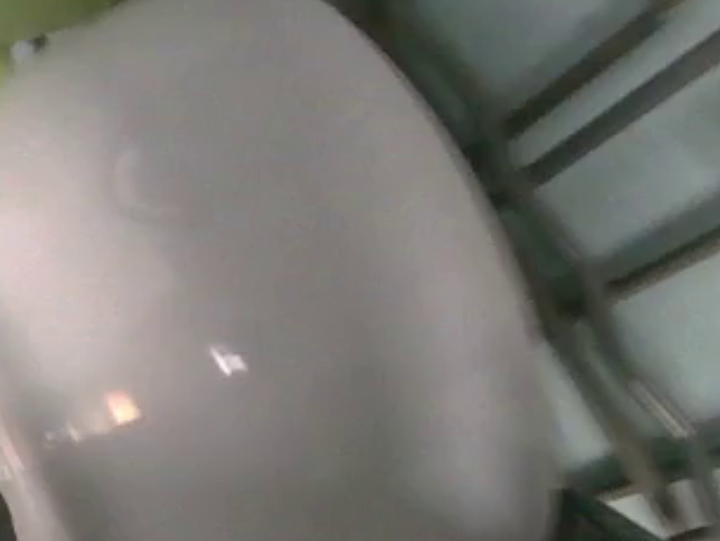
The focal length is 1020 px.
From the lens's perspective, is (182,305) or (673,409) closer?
(182,305)

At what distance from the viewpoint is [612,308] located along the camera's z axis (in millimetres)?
155

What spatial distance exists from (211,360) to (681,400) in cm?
7.5

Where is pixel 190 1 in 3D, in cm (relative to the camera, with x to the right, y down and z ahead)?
(-2.2, -3.4, 13.1)

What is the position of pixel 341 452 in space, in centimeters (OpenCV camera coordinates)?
(-0.2, 2.2, 11.8)

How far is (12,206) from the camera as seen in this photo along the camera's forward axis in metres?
0.123

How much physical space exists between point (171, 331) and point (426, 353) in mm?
30

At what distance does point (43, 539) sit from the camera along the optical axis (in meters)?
0.125

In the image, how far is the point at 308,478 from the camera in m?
0.118

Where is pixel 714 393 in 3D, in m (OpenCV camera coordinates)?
(0.051, 0.018, 0.149)

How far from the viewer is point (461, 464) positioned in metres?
0.121

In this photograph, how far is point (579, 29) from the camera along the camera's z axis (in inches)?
5.61

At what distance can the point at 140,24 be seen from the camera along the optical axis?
0.130 metres

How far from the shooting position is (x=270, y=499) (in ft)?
0.389

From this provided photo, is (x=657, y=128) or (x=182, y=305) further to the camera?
(x=657, y=128)

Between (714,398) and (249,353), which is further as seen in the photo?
(714,398)

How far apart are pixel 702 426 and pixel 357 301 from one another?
65 millimetres

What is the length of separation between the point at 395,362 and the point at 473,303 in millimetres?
12

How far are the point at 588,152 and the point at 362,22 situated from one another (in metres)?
0.042

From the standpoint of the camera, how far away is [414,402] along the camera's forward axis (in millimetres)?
119
